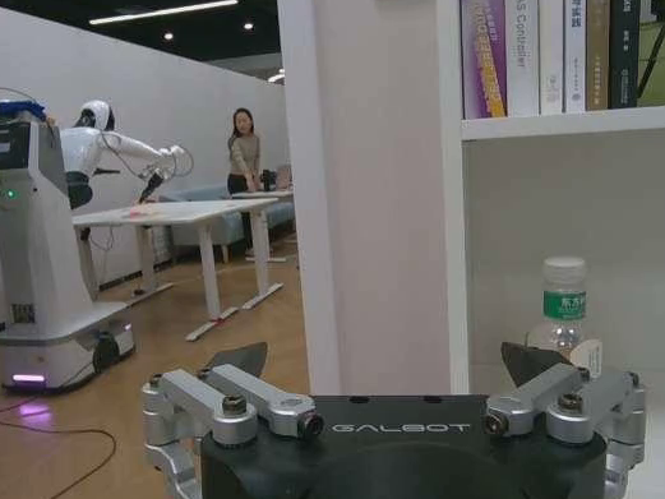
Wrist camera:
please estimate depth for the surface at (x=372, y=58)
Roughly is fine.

70cm or so.

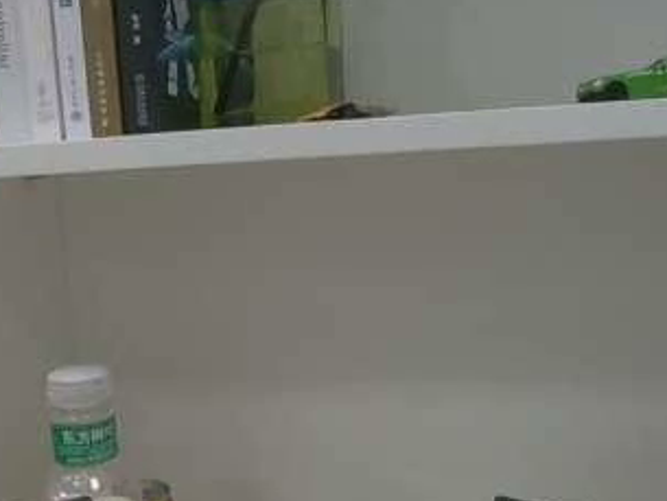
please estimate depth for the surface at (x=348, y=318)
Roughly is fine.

71cm or so.

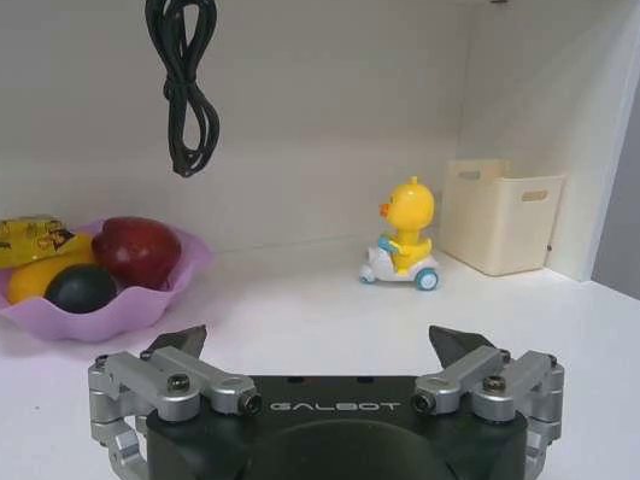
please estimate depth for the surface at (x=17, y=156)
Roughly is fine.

52cm or so.

